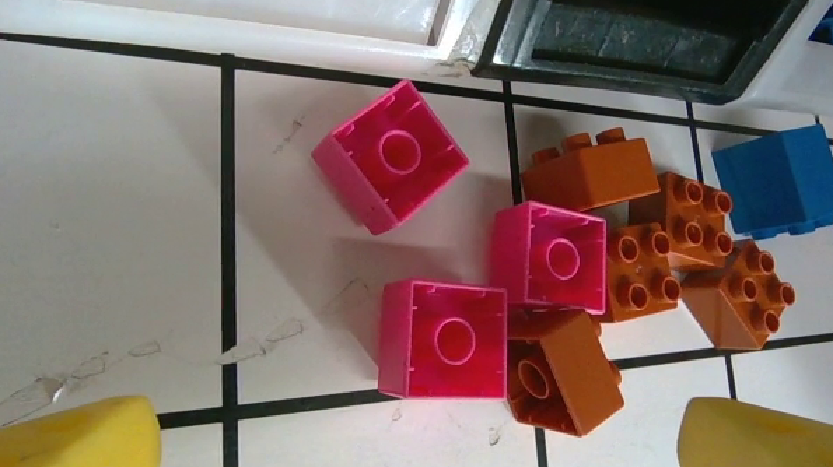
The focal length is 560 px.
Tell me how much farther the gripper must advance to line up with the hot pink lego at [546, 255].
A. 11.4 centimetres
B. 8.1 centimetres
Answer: B.
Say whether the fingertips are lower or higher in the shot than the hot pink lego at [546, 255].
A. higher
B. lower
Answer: B.
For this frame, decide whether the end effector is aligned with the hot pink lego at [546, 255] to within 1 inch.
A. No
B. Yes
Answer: A.
